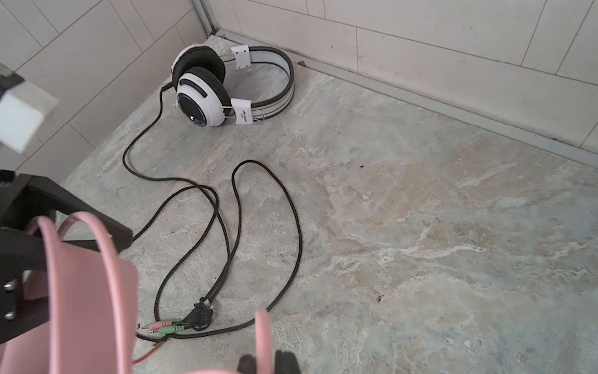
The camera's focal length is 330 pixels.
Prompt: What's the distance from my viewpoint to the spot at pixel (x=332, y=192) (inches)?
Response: 19.3

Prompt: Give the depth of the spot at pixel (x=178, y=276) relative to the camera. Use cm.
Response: 46.9

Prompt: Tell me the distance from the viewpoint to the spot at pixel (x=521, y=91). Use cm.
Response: 47.0

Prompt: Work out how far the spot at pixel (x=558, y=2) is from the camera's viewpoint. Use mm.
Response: 377

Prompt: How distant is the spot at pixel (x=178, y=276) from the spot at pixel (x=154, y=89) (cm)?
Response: 47.8

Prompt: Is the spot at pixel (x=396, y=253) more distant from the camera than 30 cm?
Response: Yes.

